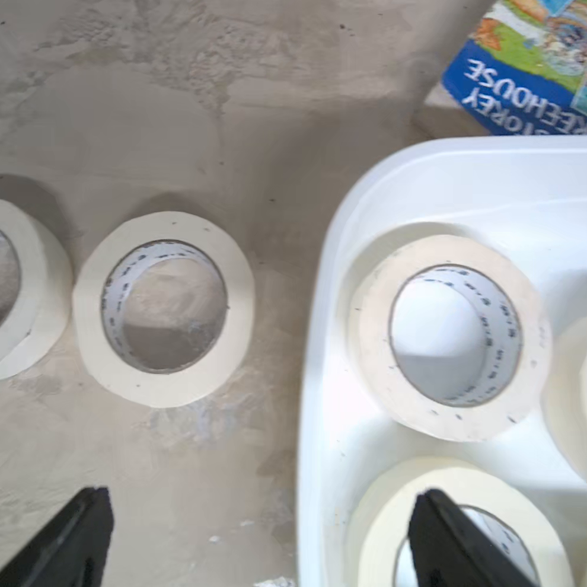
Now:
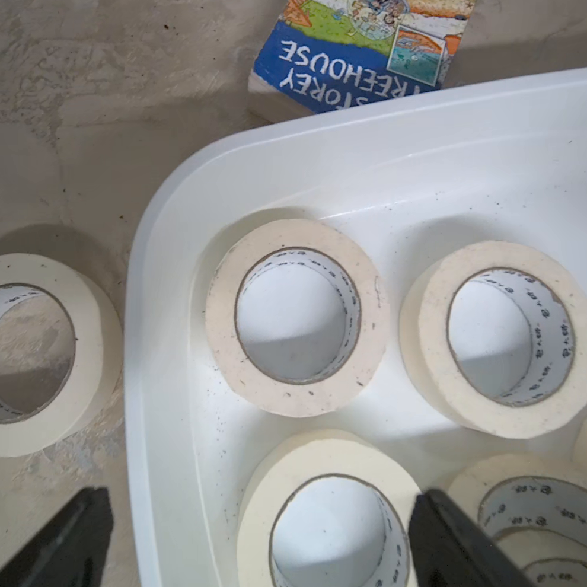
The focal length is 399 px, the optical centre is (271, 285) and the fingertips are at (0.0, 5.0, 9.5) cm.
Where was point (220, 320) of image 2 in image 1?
[376, 321]
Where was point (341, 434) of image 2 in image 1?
[476, 468]
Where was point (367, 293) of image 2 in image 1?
[531, 328]
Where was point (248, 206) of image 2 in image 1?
[415, 215]
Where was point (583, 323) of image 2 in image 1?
out of view
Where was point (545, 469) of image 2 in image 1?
out of view
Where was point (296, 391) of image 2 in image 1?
[443, 411]
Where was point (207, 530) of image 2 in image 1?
[321, 531]
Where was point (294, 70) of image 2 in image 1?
[479, 90]
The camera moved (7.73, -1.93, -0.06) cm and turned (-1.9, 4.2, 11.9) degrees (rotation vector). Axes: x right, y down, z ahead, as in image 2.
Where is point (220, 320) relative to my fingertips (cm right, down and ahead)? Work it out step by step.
Same point in image 1: (376, 321)
Lens distortion: small
Without the rotation = (376, 321) rotated by (1.9, -4.2, -11.9) degrees = (349, 288)
Disparity in x = 349 - 220 = 129 px
Pixels from centre = 349 - 271 = 78 px
Depth = (focal length * move right - pixels from centre * move ahead) / disparity = (399 * 7.73 - 78 * (-0.06)) / 129 = (3084.27 - (-4.68)) / 129 = 3088.95 / 129 = 23.9 cm
Right of the camera = (x - centre x) * depth / focal length = (220 - 271) * 23.9 / 399 = -3.1 cm
Down from the camera = (y - centre y) * depth / focal length = (320 - 285) * 23.9 / 399 = 2.1 cm
From the fingertips = (right, down, depth) - fingertips = (-3.1, 2.1, 23.9) - (0.0, 5.0, 9.5) = (-3.1, -2.9, 14.4) cm
Is that point where the fingertips would close? no
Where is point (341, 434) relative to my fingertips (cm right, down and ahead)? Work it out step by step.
Same point in image 1: (476, 468)
Lens distortion: small
Without the rotation = (476, 468) rotated by (1.9, -4.2, -11.9) degrees = (468, 405)
Disparity in x = 468 - 341 = 127 px
Pixels from centre = 468 - 271 = 197 px
Depth = (focal length * move right - pixels from centre * move ahead) / disparity = (399 * 7.73 - 197 * (-0.06)) / 127 = (3084.27 - (-11.82)) / 127 = 3096.09 / 127 = 24.4 cm
Right of the camera ≈ 4.3 cm
Down from the camera ≈ 8.6 cm
From the fingertips = (right, down, depth) - fingertips = (4.3, 8.6, 24.4) - (0.0, 5.0, 9.5) = (4.3, 3.6, 14.9) cm
Is that point where the fingertips would close? no
